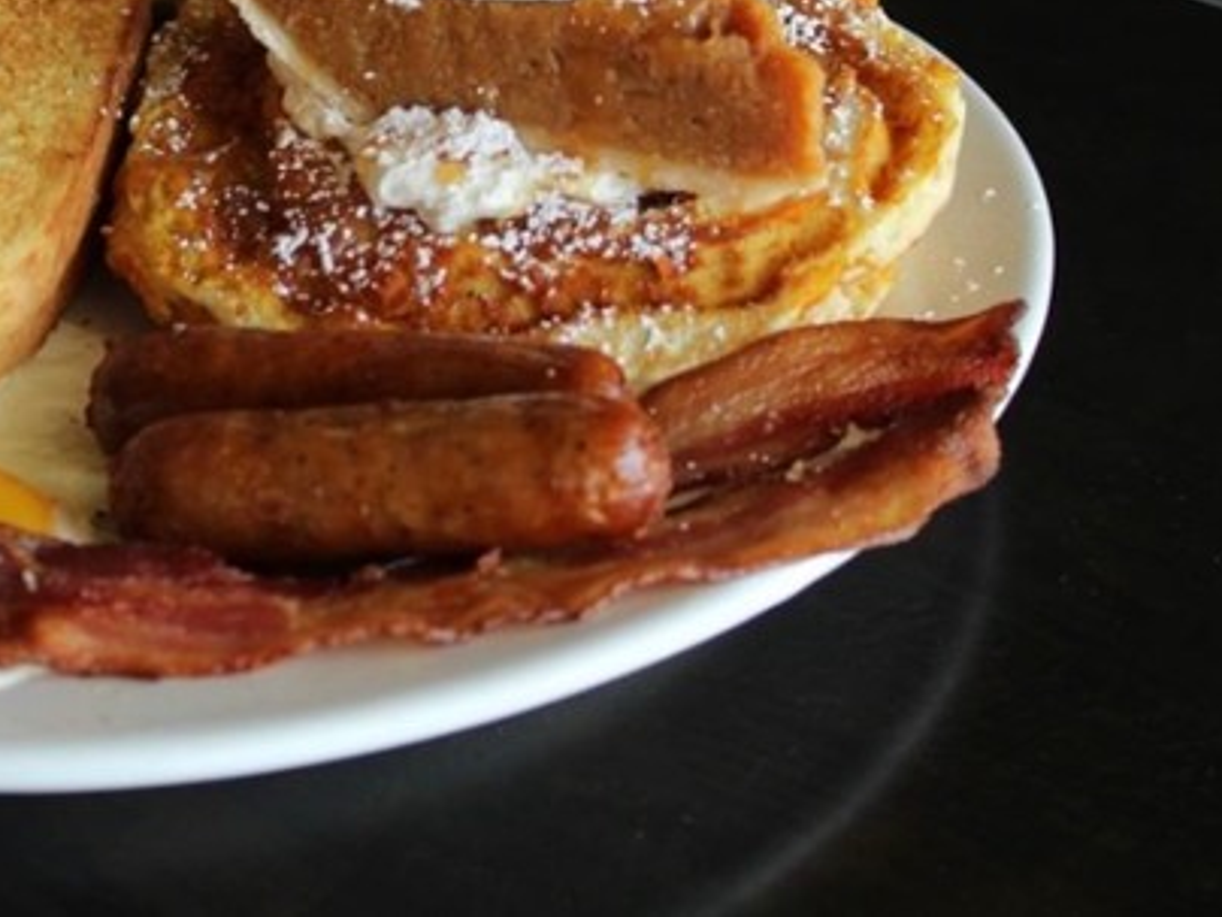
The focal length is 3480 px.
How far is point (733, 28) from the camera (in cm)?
64.9
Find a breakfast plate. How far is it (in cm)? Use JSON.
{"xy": [31, 712], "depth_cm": 56.3}
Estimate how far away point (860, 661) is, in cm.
61.5
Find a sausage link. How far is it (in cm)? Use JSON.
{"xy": [391, 479], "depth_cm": 57.8}
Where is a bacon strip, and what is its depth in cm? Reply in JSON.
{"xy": [706, 534], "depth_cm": 58.4}
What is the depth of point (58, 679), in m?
0.57
